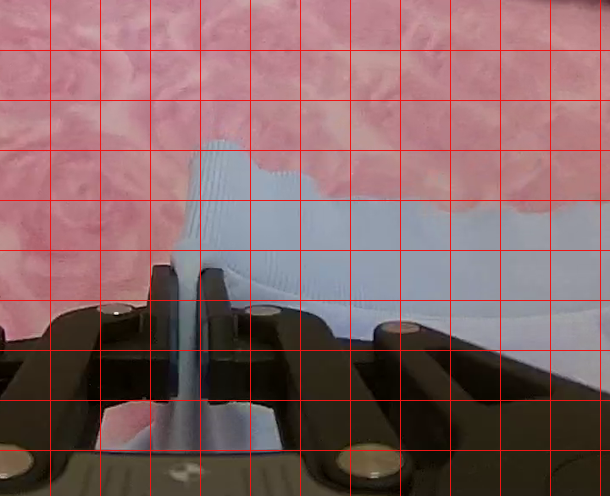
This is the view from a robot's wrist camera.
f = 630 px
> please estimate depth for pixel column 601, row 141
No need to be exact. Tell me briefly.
Pixel column 601, row 141 sits about 48 cm away.
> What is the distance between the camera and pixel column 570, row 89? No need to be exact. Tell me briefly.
I'd say 54 cm.
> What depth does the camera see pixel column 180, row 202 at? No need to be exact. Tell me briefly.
31 cm.
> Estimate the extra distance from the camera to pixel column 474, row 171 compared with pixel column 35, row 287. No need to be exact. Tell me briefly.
Around 15 cm, I think.
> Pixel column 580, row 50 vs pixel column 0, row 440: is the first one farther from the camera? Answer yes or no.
yes
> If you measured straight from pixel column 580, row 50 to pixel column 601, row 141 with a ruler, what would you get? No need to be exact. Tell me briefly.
Estimated: 21 cm.
